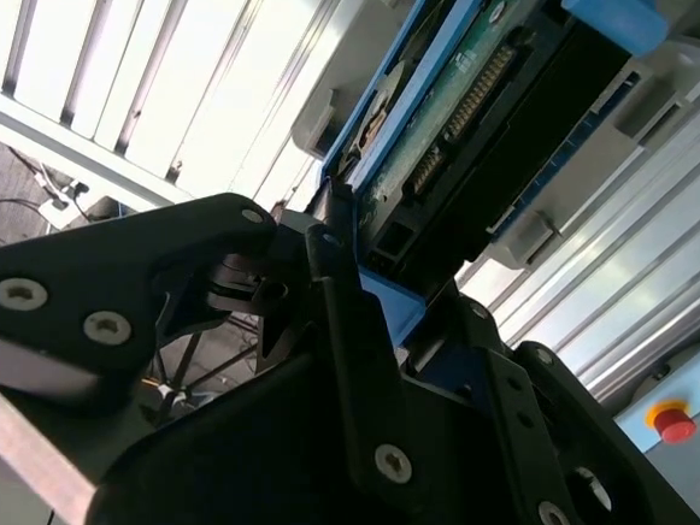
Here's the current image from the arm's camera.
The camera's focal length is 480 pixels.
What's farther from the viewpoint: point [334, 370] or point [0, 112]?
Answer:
Point [0, 112].
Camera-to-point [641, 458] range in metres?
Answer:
0.097m.
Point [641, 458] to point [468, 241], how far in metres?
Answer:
0.059m.
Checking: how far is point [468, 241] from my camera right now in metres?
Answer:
0.121m.
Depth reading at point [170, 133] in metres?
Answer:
0.339m.
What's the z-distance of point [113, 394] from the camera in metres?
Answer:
0.064m.
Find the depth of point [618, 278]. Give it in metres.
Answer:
0.396m.
